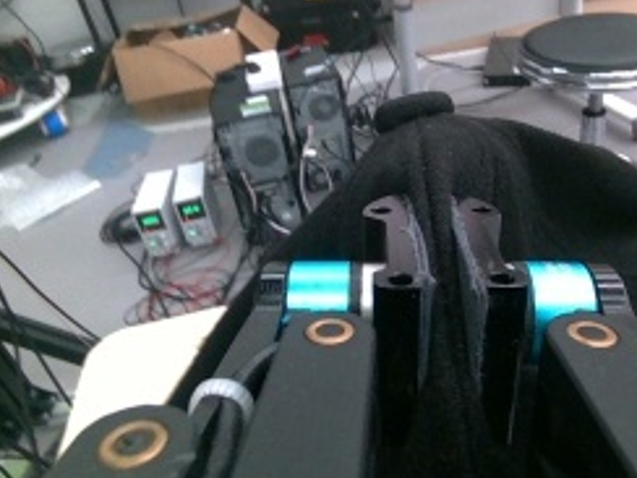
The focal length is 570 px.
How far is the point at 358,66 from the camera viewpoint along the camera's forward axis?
2.441 metres

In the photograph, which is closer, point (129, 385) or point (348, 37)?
point (129, 385)

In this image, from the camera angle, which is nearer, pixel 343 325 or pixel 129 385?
pixel 343 325

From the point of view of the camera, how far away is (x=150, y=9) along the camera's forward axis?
8.812ft

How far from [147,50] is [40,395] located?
1.445 metres

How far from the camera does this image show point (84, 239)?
1.703 m

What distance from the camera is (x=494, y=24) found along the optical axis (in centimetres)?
174.5

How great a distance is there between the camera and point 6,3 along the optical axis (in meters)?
2.613

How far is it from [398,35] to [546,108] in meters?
0.618

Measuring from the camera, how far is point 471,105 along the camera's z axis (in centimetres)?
197.5

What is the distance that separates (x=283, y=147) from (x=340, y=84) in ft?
0.890

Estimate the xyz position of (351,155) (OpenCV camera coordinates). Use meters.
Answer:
(0.097, -0.241, 1.618)

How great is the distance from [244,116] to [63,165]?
3.517 ft

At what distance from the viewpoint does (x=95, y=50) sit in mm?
2622

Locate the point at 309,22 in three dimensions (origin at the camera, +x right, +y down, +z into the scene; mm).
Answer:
(-37, -987, 2552)

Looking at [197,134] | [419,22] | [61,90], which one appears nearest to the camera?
[419,22]

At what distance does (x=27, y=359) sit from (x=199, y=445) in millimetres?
1321

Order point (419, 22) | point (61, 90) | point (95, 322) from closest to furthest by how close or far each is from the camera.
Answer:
point (95, 322), point (419, 22), point (61, 90)

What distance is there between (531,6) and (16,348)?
1.670 metres

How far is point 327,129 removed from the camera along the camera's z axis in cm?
156.0

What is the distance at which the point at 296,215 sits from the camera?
1.487m

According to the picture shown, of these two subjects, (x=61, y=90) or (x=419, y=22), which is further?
(x=61, y=90)

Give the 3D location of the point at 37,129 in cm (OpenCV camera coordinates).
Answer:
(-114.8, -45.5, 242.5)
